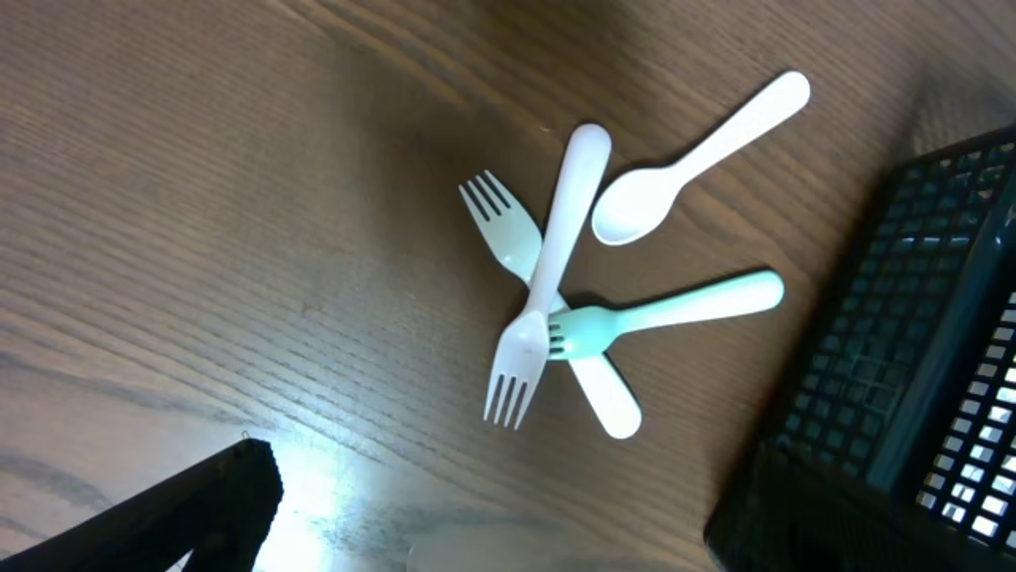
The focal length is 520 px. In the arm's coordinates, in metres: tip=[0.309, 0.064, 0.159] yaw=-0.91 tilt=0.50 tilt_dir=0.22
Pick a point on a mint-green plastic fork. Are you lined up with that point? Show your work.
Mint-green plastic fork: pixel (588, 328)
Spot straight below the gripper: (431, 349)
Gap right in the image ≈ 0.078 m
Gap up in the image ≈ 0.011 m
Image right, in the arm's axes = (cos(yaw), sin(yaw)) = (cos(-0.91), sin(-0.91)) = (0.614, -0.790)
Image up, in the arm's axes = (-sin(yaw), cos(yaw)) = (0.790, 0.614)
Move = gap right · image right + gap up · image up = 0.078 · (0.614, -0.790) + 0.011 · (0.790, 0.614) = (0.057, -0.055) m
Goal = tip + move = (0.309, 0.064) + (0.057, -0.055) = (0.366, 0.009) m
Distance to move = √(0.057² + (-0.055)²) = 0.079 m
Lined up (within 0.02 m)? 0.079 ≥ 0.02, so no
